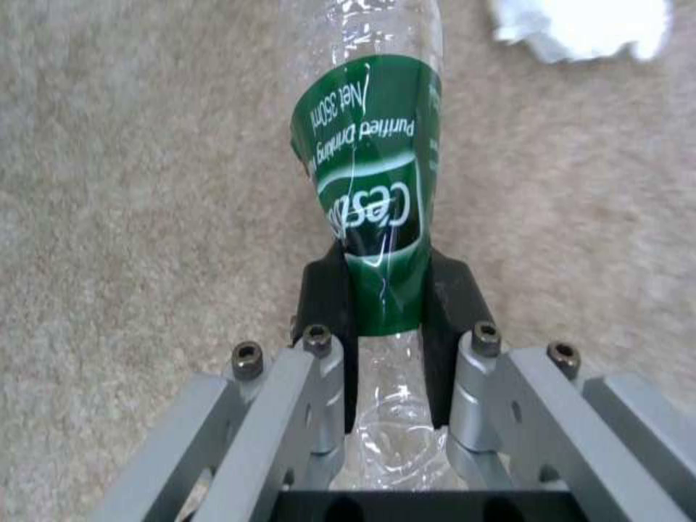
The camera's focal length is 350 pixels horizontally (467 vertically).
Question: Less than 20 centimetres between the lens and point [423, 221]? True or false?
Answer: true

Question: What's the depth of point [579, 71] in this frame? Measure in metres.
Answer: approx. 0.181 metres

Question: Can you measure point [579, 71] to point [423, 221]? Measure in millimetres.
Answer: approx. 135 millimetres

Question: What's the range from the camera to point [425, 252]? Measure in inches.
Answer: approx. 4.4 inches

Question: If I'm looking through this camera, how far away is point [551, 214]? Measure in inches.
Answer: approx. 7.1 inches

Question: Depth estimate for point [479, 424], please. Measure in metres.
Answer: approx. 0.090 metres

